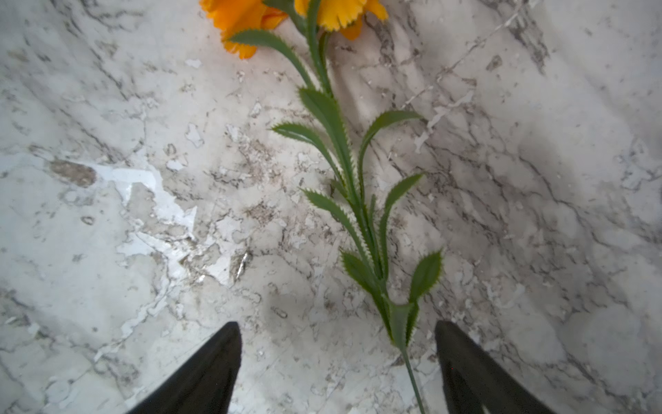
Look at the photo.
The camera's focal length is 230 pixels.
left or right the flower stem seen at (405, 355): right
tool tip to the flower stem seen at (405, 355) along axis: 0.7 in
